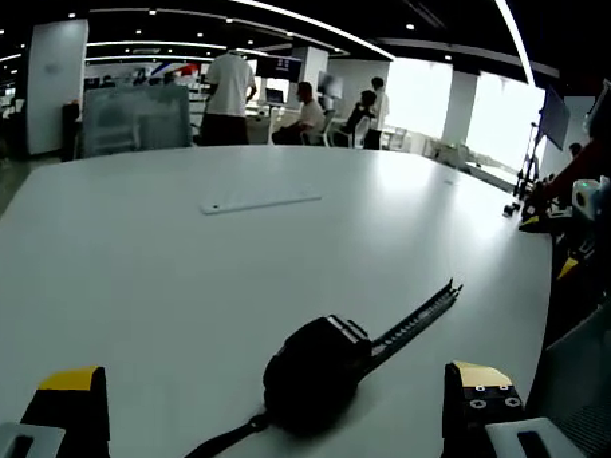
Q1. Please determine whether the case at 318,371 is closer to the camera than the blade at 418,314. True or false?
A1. true

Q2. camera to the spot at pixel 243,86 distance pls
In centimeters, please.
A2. 256.4 centimeters

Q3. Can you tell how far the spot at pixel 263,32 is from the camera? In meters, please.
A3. 5.477 meters

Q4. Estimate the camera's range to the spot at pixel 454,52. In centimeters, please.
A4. 459.4 centimeters

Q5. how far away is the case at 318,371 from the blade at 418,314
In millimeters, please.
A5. 216 millimeters

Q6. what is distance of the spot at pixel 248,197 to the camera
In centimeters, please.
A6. 61.0 centimeters

